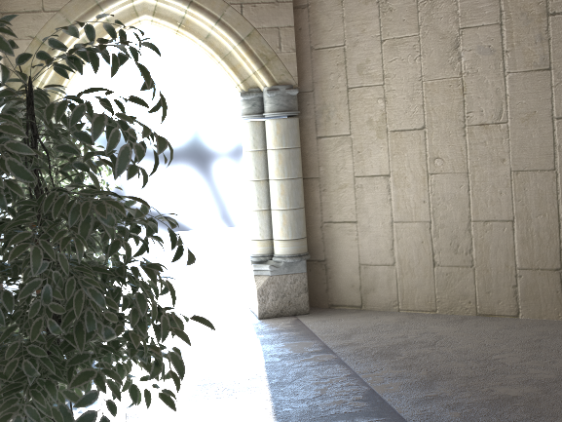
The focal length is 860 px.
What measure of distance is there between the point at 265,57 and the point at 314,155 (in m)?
0.86

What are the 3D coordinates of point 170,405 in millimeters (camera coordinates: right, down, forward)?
(-279, 494, 2192)

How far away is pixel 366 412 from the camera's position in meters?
4.09

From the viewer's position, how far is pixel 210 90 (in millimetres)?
8330

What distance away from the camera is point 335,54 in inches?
260

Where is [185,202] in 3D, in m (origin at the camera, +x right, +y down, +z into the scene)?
(-0.92, -0.08, 8.34)

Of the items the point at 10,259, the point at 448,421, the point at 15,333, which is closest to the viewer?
the point at 10,259

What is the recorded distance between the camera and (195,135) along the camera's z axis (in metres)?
8.33

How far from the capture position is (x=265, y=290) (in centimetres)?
659

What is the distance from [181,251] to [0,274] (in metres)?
0.45

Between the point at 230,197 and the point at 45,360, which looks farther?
the point at 230,197

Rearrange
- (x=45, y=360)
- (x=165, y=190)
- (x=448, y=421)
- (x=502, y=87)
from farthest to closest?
(x=165, y=190) → (x=502, y=87) → (x=448, y=421) → (x=45, y=360)

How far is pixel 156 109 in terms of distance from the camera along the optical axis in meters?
2.23

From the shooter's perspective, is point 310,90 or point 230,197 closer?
point 310,90

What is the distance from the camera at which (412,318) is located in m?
6.23

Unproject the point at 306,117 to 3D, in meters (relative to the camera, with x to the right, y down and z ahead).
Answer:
(0.20, -0.74, 6.82)

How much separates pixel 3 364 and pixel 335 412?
2.45 m

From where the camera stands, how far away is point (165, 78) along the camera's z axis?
8.25 metres

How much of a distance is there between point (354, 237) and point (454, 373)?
2.15 meters

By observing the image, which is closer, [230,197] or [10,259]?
[10,259]

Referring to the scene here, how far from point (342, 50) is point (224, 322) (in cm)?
226

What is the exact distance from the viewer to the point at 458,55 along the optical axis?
238 inches

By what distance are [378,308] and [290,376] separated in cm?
190
